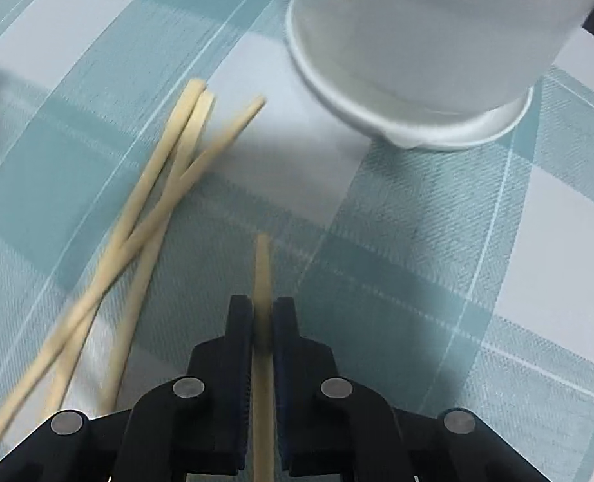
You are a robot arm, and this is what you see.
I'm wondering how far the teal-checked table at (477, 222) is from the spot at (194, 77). ~131 mm
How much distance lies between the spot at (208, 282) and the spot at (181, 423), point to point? ~67 mm
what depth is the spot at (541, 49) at ~91 mm
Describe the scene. A black two-fingered gripper has a thin wooden stick between its jaws, above a checked teal and white cloth. Three more sticks lie crossed over one another on the left. Part of a white, rounded container with a rim at its base is at the top right.
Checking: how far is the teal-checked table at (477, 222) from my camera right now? ~145 mm
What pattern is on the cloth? The cloth has a checked pattern in teal and white.
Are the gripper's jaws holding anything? Yes, a thin, pale wooden stick is between the jaws.
